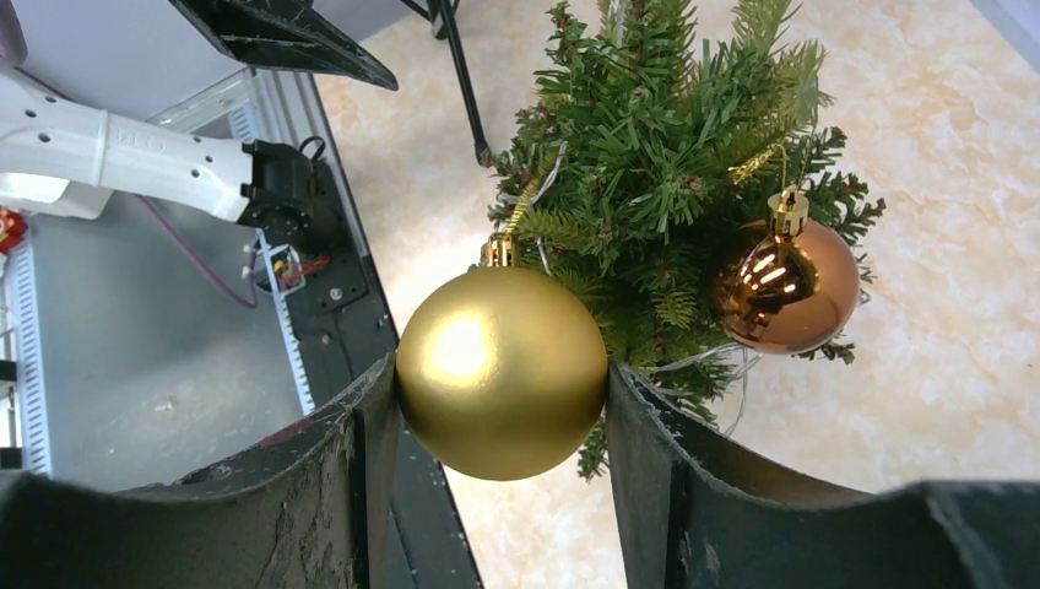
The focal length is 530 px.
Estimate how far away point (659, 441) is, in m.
0.09
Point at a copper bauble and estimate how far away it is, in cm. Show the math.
Position in the image: (785, 288)
Edges: (729, 334), (837, 236)
Size in pixels = sqrt((837 - 729)^2 + (334 - 236)^2) = 146 px
Physical size ≈ 4.5 cm
Depth = focal length * physical size / size in pixels = 530 * 4.5 / 146 = 16.3 cm
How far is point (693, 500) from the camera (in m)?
0.07
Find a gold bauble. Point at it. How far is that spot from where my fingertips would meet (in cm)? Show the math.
Where the fingertips would meet: pixel (506, 371), depth ≈ 14.9 cm
Gold bauble: pixel (499, 350), depth ≈ 12.3 cm
Ahead = object depth - fingertip depth = 12.3 - 14.9 = -2.6 cm
Right of the fingertips ≈ -0.1 cm
Down from the fingertips ≈ -0.8 cm
Straight-line distance = sqrt(ahead^2 + right^2 + down^2) = sqrt((-2.6)^2 + (-0.1)^2 + (-0.8)^2) = 2.7 cm
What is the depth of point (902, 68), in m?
0.55
